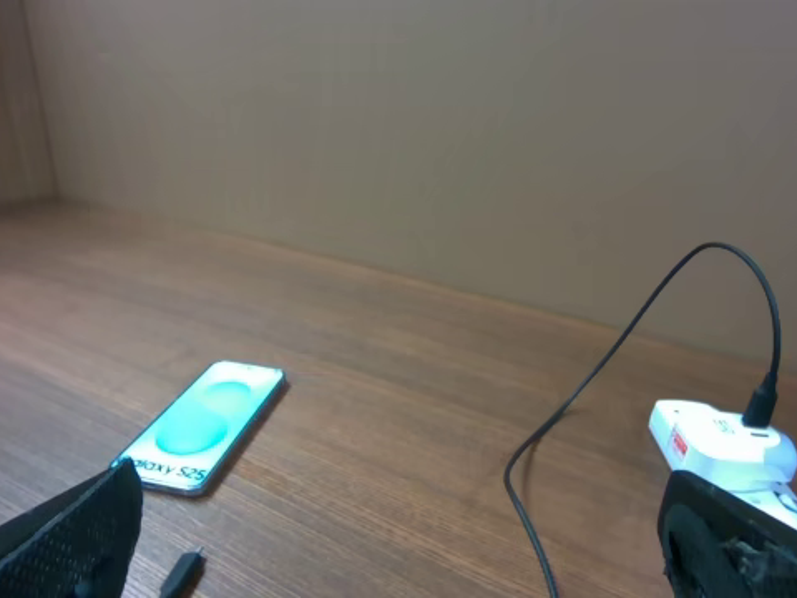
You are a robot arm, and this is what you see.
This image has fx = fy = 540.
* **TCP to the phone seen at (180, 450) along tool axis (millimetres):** 217
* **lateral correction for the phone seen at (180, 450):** left
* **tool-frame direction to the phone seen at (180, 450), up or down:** down
